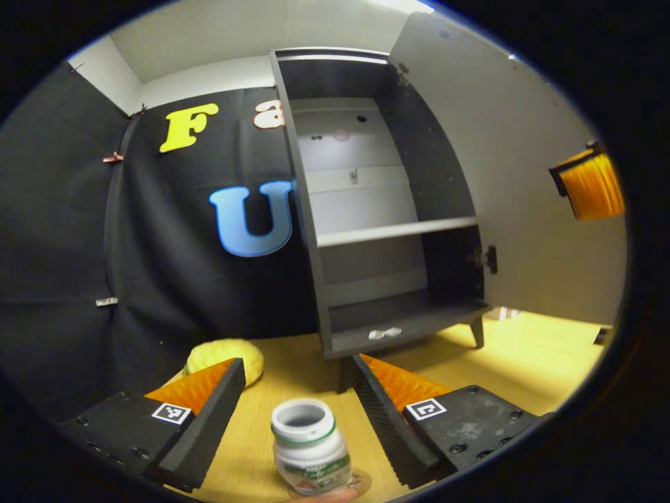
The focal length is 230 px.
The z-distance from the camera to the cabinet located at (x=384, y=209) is 26.3 inches.
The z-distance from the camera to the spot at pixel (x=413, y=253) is 26.1 inches.
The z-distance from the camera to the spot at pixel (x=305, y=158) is 25.0 inches.
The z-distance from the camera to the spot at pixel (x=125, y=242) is 24.4 inches.
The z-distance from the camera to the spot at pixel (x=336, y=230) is 25.2 inches.
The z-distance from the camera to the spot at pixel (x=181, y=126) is 28.3 inches.
